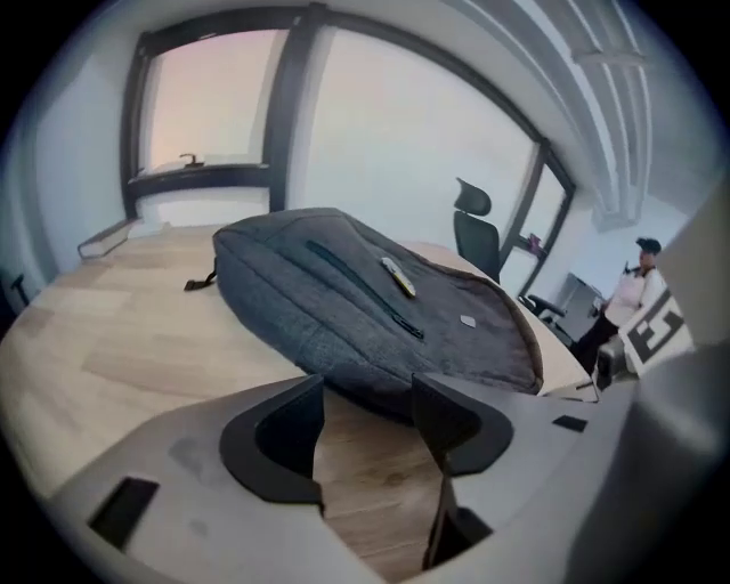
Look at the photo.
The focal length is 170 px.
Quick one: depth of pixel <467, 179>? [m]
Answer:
0.851 metres
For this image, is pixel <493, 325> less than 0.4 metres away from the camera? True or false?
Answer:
true
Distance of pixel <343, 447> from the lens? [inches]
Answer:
4.1 inches
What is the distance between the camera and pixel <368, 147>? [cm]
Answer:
67.2 centimetres
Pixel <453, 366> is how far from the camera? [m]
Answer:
0.136 metres
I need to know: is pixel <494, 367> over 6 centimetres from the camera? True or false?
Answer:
true
